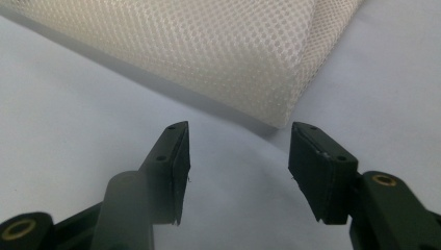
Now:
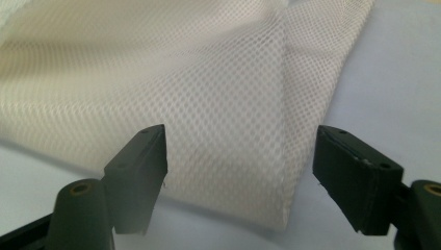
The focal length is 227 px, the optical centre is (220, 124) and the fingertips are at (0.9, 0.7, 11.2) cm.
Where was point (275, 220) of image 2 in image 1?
[277, 119]
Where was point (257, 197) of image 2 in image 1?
[265, 99]
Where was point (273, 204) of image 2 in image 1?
[278, 108]
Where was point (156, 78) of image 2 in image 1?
out of view
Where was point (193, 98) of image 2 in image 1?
out of view
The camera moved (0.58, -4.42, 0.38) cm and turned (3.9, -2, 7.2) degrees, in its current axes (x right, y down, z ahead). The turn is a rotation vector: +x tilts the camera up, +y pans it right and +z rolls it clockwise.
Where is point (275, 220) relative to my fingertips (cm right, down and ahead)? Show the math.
Match in image 1: (277, 119)
Lens distortion: small
With the camera's turn undone = (277, 119) rotated by (-3.9, 2, -7.2) degrees = (285, 127)
Shift in y = 127 − 220 = -93 px
Pixels from centre = 127 − 124 = 3 px
Depth = (focal length × move down − pixels from centre × move ahead) / shift = (227 × (-4.42) − 3 × 0.38) / (-93) = (-1003.34 − 1.14) / (-93) = -1004.48 / (-93) = 10.8 cm
Right of the camera = (x − centre x) × depth / focal length = (275 − 220) × 10.8 / 227 = 2.6 cm
Down from the camera = (y − centre y) × depth / focal length = (220 − 124) × 10.8 / 227 = 4.6 cm
Offset = (right, down, depth) − fingertips = (2.6, 4.6, 10.8) − (0.9, 0.7, 11.2) = (1.7, 3.9, -0.4) cm
Between the fingers? no
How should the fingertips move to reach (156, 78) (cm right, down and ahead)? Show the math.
Match in image 1: out of view, so can't triangulate
Depth by eye ≈ 14.1 cm
Right of the camera = (x − centre x) × depth / focal length = (156 − 220) × 14.1 / 227 = -4.0 cm
Down from the camera = (y − centre y) × depth / focal length = (78 − 124) × 14.1 / 227 = -2.9 cm
Offset = (right, down, depth) − fingertips = (-4.0, -2.9, 14.1) − (0.9, 0.7, 11.2) = (-4.9, -3.6, 2.9) cm
Between the fingers? no
